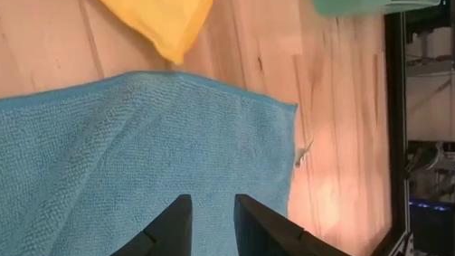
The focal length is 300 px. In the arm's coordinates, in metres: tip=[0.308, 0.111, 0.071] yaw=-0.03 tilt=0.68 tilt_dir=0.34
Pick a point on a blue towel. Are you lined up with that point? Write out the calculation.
Blue towel: pixel (58, 172)
Where the gripper would land, going straight down: (116, 169)
Error right in the image: about -0.034 m
Error up in the image: about 0.002 m
Image right, in the arm's axes = (cos(yaw), sin(yaw)) = (cos(-0.03), sin(-0.03)) = (1.000, -0.030)
Image up, in the arm's axes = (-sin(yaw), cos(yaw)) = (0.030, 1.000)
Move = error right * image right + error up * image up = -0.034 * (1.000, -0.030) + 0.002 * (0.030, 1.000) = (-0.034, 0.003) m
Target = tip + move = (0.308, 0.111) + (-0.034, 0.003) = (0.274, 0.114) m
Length of the move = sqrt((-0.034)^2 + 0.003^2) = 0.034 m
Lined up (within 0.02 m)? 0.034 >= 0.02, so no
